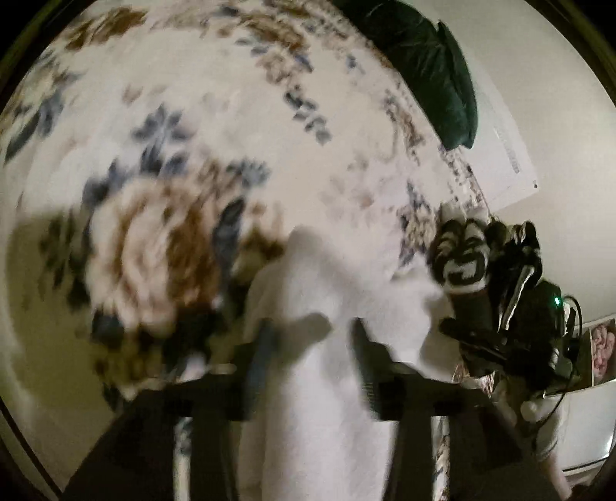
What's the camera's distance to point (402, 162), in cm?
38.5 centimeters
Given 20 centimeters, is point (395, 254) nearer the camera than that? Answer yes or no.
no
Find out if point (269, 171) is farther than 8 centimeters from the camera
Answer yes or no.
yes
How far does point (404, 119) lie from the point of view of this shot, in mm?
483 millimeters
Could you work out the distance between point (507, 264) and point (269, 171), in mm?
386 millimeters
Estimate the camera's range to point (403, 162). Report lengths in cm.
38.7 centimeters
